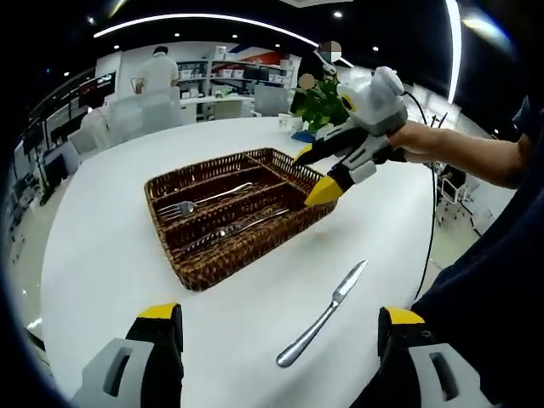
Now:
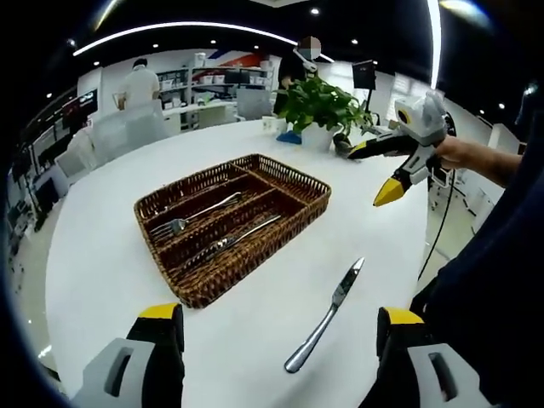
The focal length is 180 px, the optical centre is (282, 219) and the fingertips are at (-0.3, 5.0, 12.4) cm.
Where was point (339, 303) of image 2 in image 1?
[338, 302]
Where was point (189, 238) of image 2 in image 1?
[196, 220]
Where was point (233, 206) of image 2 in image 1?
[243, 195]
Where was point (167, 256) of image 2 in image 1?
[172, 236]
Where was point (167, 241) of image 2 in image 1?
[174, 222]
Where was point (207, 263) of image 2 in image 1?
[211, 247]
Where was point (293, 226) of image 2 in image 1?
[301, 220]
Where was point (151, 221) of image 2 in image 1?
[160, 201]
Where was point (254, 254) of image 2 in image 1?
[259, 242]
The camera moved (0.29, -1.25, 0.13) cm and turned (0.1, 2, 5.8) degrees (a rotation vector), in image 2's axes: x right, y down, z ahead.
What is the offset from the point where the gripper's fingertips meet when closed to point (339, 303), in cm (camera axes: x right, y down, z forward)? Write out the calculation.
In image 1: (338, 302)
Lens distortion: too large to triangulate
Depth ~ 23.2 cm
Right of the camera ~ 8.3 cm
Down from the camera ~ 12.2 cm
Offset = (right, down, depth) - fingertips = (8.3, 12.2, 23.2) - (-0.3, 5.0, 12.4) = (8.6, 7.2, 10.8) cm
Between the fingers? no
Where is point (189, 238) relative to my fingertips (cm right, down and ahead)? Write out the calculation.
In image 1: (196, 220)
Lens distortion: small
Without the rotation = (196, 220) rotated by (-0.1, -2, -5.8) degrees = (189, 229)
Parallax in y = 229 - 238 = -9 px, too small to triangulate
Depth ~ 24.0 cm
Right of the camera ~ -13.7 cm
Down from the camera ~ 2.8 cm
Offset = (right, down, depth) - fingertips = (-13.7, 2.8, 24.0) - (-0.3, 5.0, 12.4) = (-13.4, -2.2, 11.6) cm
Between the fingers? no
